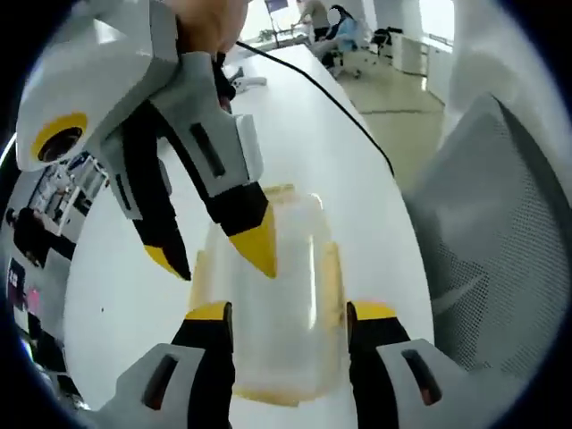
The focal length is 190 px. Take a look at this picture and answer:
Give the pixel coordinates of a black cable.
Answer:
[331,96]

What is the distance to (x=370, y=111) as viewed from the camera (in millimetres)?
1678

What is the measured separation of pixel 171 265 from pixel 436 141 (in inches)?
79.27

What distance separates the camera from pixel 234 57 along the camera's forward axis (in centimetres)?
247.4

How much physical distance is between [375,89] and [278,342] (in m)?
2.787

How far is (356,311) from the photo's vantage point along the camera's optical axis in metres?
0.083

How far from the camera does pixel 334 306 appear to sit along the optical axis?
0.175 meters

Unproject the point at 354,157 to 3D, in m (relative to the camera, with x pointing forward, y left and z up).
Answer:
(0.276, -0.100, 0.091)

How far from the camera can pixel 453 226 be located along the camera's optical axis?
158mm

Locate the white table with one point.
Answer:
[116,295]

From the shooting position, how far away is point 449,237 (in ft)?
0.538

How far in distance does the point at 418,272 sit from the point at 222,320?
198mm

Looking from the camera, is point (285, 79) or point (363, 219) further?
point (285, 79)

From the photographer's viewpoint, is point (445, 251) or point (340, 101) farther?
point (340, 101)

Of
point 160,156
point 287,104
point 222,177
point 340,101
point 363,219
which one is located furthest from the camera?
point 160,156

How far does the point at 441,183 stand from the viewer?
0.558 ft

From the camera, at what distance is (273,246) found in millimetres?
110

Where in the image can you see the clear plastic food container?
(290,268)

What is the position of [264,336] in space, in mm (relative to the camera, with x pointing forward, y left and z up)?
(173, 28, -130)

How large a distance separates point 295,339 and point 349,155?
0.874ft
